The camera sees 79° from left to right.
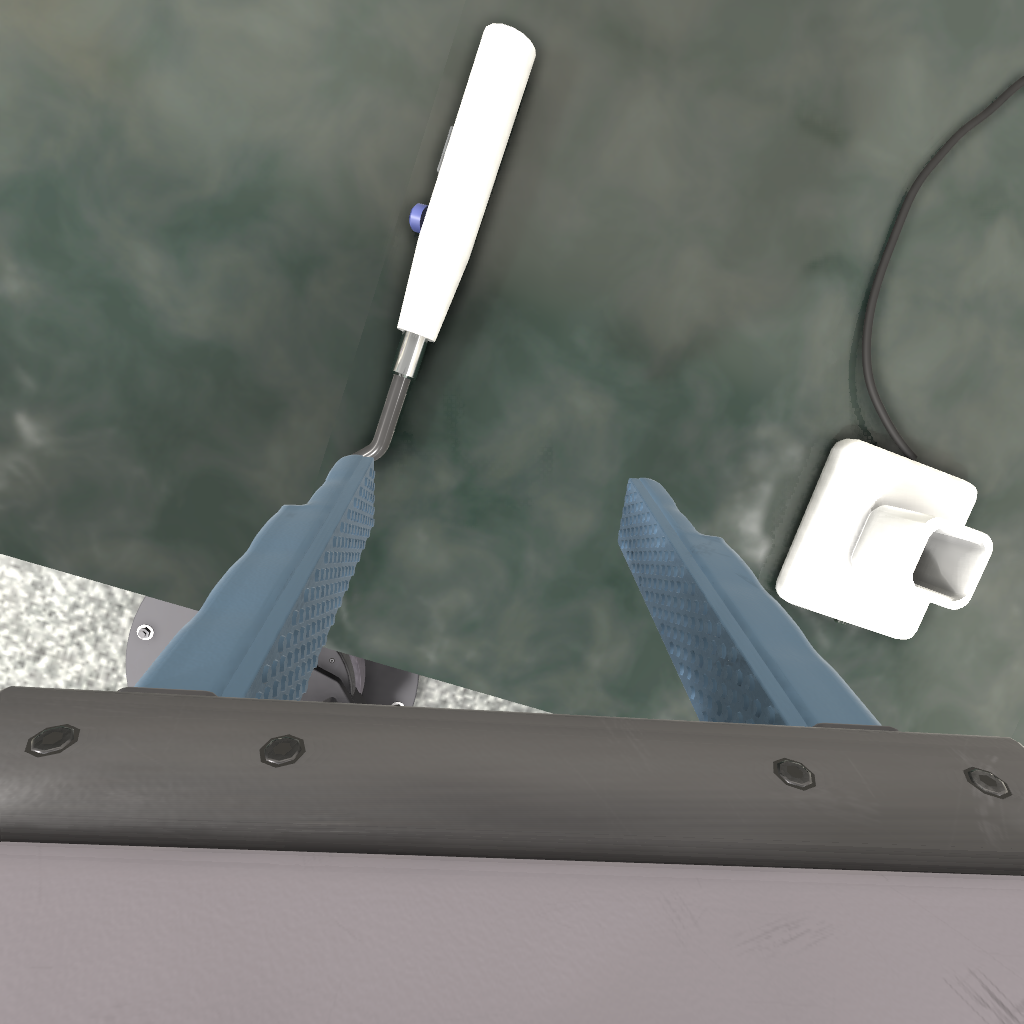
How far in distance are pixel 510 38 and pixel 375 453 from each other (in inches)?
7.22

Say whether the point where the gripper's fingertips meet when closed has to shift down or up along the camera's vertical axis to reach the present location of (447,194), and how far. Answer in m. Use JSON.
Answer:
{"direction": "up", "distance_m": 0.132}

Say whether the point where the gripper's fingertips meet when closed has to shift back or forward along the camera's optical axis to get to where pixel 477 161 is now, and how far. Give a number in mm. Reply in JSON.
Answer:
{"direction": "forward", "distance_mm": 58}

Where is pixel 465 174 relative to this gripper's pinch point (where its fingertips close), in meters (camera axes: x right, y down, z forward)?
(-0.016, -0.140, 0.058)

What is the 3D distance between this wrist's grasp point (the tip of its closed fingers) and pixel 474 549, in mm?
113

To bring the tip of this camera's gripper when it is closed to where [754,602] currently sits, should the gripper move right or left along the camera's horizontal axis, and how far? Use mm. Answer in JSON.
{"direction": "right", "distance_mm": 56}

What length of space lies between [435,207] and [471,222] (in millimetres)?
16

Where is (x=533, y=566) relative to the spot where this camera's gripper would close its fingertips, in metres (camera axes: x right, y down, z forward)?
(0.015, 0.032, 0.114)

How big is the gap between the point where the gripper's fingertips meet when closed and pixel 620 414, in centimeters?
12.9

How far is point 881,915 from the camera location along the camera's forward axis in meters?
0.057

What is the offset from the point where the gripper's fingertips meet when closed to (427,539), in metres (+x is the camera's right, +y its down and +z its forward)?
(-0.039, 0.018, 0.106)

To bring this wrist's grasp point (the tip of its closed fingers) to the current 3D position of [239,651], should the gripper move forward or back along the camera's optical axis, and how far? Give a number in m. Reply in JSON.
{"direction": "back", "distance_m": 0.108}

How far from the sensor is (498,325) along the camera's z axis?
0.301 metres

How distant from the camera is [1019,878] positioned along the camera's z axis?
0.207 ft

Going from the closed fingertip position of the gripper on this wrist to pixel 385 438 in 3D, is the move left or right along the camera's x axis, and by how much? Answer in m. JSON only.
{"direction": "left", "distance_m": 0.055}

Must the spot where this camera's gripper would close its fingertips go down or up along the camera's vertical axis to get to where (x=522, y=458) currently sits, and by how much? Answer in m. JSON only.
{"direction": "up", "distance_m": 0.023}

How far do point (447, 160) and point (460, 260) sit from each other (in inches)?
1.62

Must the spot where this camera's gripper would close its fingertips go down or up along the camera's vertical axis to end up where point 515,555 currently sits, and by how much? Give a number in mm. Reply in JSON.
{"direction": "down", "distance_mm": 26}

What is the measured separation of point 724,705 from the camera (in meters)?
0.121

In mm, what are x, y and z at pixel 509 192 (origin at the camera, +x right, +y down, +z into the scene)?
(-1, -149, 291)
